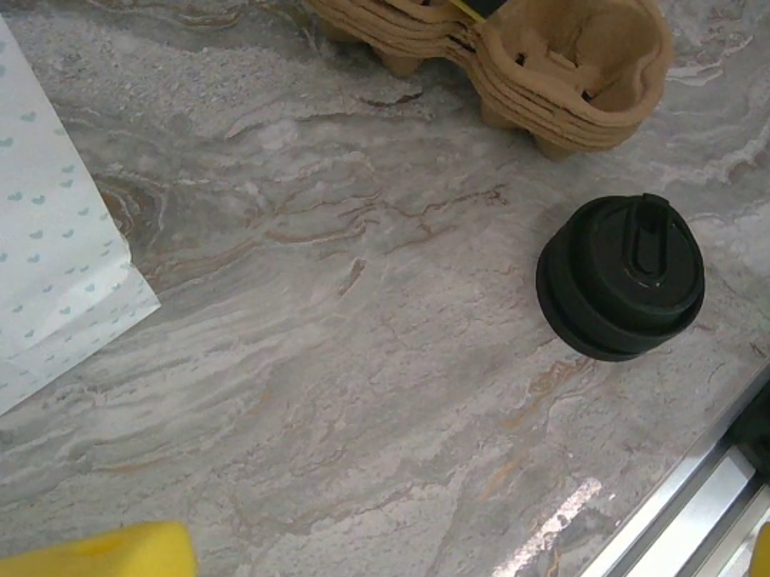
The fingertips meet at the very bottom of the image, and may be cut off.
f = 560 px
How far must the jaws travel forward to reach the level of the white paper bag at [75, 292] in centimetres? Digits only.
12.5

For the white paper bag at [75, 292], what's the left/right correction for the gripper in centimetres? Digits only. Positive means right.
-14.8

